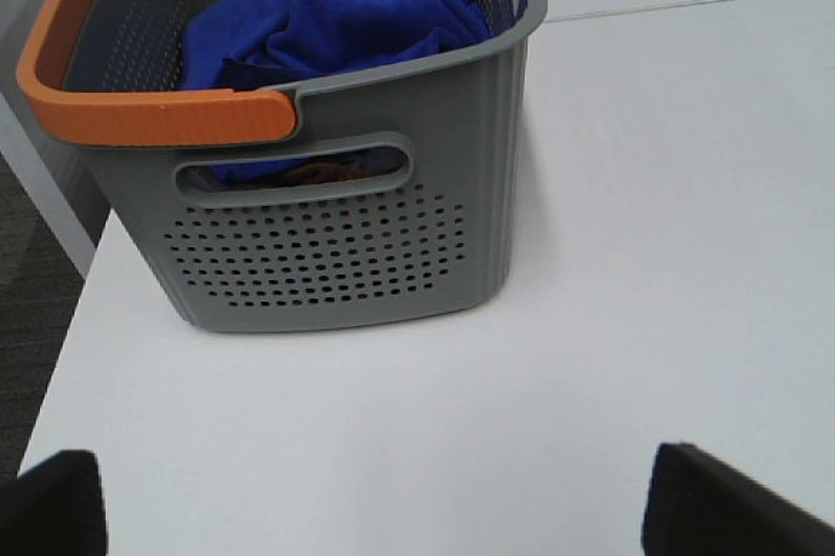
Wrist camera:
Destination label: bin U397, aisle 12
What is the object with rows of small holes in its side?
A plastic basket

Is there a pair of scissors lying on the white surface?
No, there are no scissors on the white surface.

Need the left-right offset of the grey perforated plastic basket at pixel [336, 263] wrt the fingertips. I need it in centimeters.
left: 1.8

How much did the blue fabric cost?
Can't tell from the photo

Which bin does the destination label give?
The label gives bin U397.

